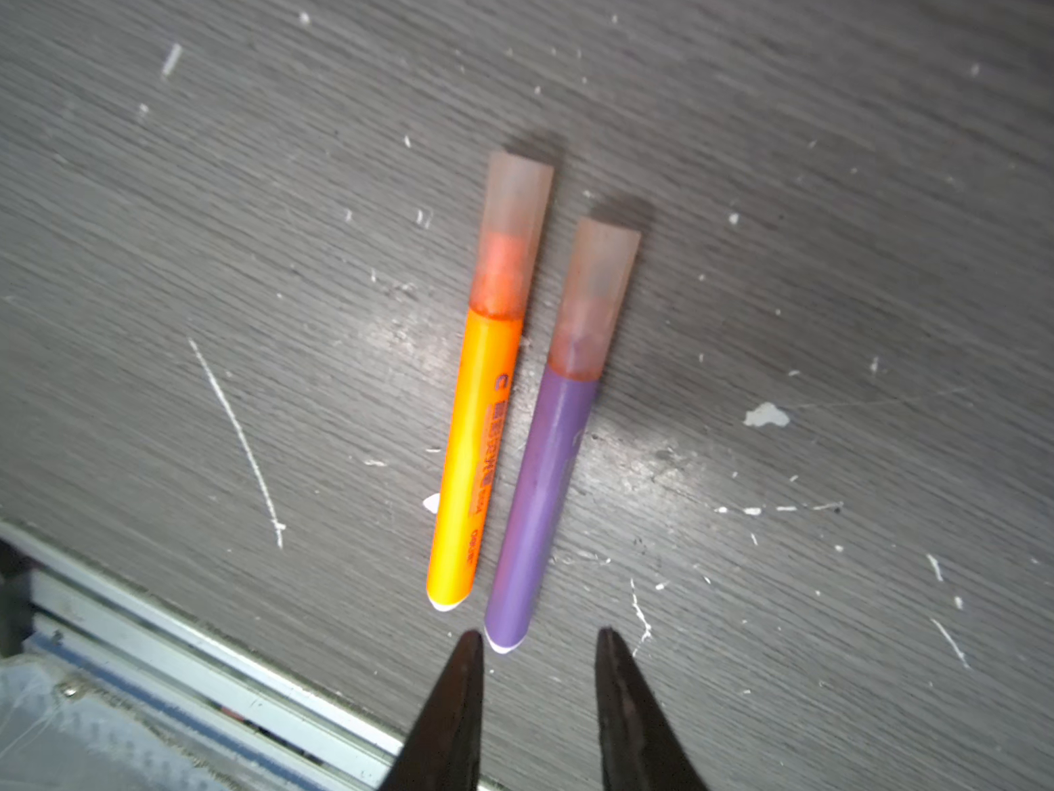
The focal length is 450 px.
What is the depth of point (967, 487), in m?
0.120
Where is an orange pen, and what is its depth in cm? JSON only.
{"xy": [520, 180], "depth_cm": 10.3}
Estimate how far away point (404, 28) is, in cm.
11.0
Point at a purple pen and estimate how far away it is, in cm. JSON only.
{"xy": [605, 248], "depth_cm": 10.5}
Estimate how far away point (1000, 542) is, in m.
0.123
